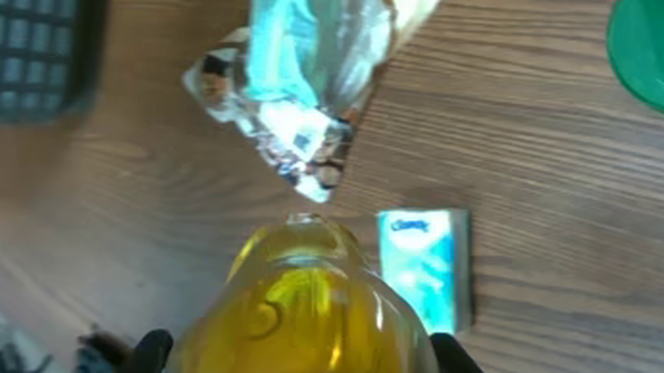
Point (372,127) is at a depth of 433mm.
Point (179,245) is at a depth of 571mm.
Point (576,229) is at a depth of 348mm.
Point (324,362) is at a depth of 80mm.
Point (526,275) is at a depth of 367mm.
Point (387,133) is at a depth of 425mm.
The depth at point (628,99) is 328mm.
The Euclidean distance from point (526,275) to point (387,133) measures 129mm.
